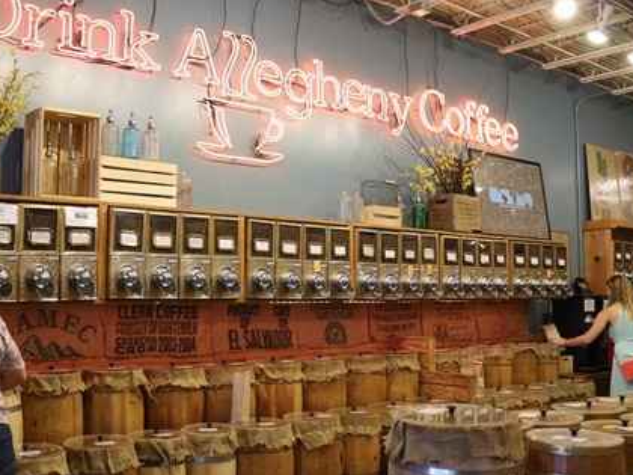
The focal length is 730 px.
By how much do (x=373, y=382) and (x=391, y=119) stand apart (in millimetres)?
2423

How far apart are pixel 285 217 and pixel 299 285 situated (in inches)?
18.1

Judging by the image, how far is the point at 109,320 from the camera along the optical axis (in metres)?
4.44

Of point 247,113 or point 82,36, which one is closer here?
point 82,36

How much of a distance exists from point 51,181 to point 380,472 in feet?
8.44

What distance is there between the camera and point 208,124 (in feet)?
16.7

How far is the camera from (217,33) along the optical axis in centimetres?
522

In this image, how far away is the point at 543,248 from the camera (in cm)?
701

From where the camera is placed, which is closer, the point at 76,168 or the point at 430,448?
the point at 430,448

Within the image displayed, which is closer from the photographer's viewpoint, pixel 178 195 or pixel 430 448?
pixel 430 448

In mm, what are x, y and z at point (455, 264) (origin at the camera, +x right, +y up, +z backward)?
(1139, -223, -6070)

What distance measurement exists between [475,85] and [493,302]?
2.13 meters

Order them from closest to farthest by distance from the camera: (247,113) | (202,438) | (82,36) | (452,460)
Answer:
(452,460), (202,438), (82,36), (247,113)

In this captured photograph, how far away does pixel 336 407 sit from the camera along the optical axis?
15.5 ft

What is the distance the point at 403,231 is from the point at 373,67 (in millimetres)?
1560

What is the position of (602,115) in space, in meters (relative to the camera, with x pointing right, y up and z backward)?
(3.46, 1.48, -9.11)

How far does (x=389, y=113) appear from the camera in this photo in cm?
637

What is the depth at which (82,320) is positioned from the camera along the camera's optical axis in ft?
14.2

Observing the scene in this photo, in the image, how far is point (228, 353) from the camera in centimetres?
496

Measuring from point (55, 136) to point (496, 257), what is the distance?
3.89 m

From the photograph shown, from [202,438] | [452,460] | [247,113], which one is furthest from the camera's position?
[247,113]

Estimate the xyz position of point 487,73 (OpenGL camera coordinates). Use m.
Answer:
(1.71, 1.64, -7.47)

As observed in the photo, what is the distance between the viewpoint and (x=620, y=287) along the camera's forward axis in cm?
590
